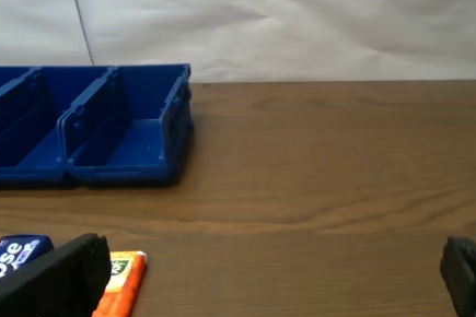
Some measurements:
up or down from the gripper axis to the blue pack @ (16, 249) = down
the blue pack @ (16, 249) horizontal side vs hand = left
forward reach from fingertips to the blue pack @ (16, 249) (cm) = 12
